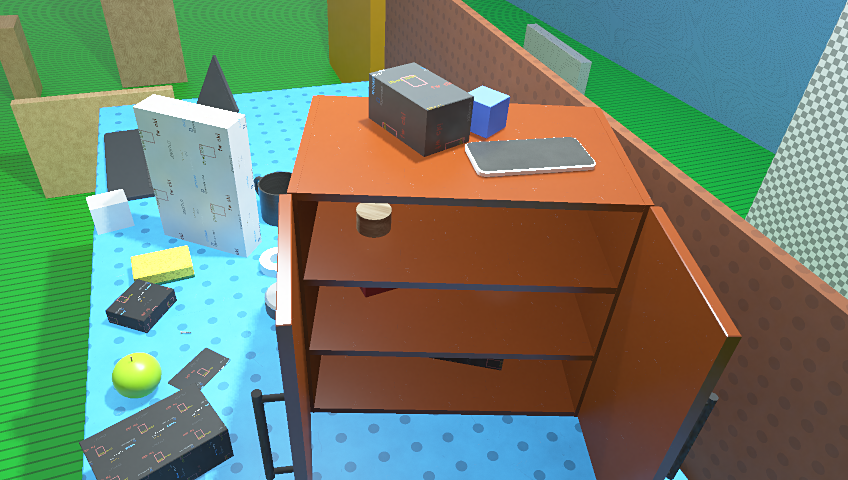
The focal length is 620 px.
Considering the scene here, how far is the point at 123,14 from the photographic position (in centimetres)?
321.8

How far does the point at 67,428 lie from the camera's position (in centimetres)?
174.2

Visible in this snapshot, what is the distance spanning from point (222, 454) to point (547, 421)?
0.480 metres

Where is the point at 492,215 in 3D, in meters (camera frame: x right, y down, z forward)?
(0.101, -0.036, 0.908)

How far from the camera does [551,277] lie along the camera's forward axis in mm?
806

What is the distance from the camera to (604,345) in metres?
0.853

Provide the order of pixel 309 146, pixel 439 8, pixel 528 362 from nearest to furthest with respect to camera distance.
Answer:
pixel 309 146
pixel 528 362
pixel 439 8

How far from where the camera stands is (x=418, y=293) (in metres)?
0.958

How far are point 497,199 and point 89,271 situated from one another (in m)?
2.029

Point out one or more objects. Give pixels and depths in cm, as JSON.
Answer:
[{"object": "box", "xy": [141, 306], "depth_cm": 105.4}, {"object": "phone", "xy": [528, 156], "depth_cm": 77.4}]

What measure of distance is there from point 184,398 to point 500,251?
1.603 ft

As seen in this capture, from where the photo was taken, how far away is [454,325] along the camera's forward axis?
2.979 ft

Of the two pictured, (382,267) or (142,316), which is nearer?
(382,267)

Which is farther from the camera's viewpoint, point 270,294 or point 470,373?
point 270,294

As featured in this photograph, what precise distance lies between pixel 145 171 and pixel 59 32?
334.4cm

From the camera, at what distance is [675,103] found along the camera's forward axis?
146.13 inches

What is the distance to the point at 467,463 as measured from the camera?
0.889m

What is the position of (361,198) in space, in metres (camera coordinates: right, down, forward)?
(-0.071, -0.047, 0.702)
